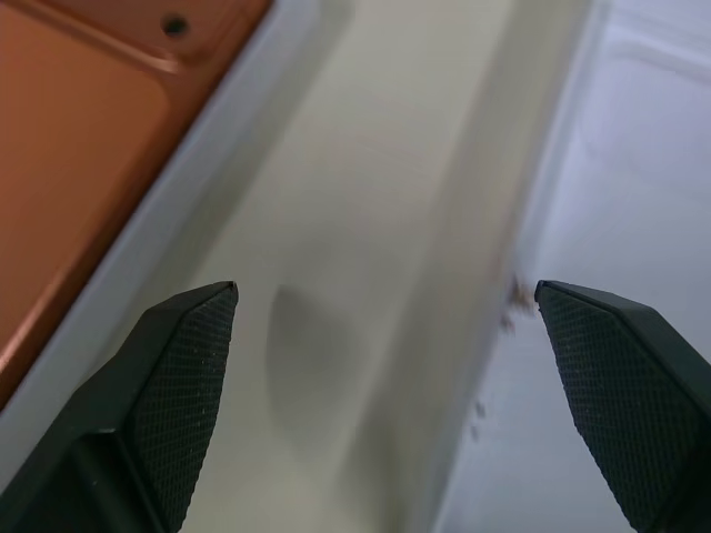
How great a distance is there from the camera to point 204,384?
0.079m

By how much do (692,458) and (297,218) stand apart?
0.105 m

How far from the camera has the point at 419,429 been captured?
11.8cm

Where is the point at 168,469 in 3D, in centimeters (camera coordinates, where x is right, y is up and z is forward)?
(-2.7, -3.0, 6.4)

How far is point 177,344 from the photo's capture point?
69 millimetres

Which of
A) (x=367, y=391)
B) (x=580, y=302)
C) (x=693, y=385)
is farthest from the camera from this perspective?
(x=367, y=391)

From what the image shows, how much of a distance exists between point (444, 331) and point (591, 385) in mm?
48

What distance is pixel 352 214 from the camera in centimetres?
13.5

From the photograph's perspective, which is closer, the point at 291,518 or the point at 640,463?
the point at 640,463

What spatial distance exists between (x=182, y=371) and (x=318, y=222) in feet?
0.237

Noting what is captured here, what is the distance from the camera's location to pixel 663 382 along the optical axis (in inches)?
2.47

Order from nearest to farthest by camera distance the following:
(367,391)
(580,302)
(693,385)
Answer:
(693,385), (580,302), (367,391)

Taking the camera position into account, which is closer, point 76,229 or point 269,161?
point 76,229

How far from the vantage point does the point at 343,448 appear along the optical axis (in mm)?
116

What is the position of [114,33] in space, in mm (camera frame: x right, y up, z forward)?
(-58, 57, 106)

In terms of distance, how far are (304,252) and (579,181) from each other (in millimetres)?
88

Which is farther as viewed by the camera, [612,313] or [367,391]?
[367,391]

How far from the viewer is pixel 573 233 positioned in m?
0.131

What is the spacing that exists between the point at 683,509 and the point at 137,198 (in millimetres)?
114

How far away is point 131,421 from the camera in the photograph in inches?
2.20

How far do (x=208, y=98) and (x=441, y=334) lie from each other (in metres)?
0.089

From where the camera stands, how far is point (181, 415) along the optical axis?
0.069 metres

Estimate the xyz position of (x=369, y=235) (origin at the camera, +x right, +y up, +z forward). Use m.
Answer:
(0.006, 0.009, 0.133)
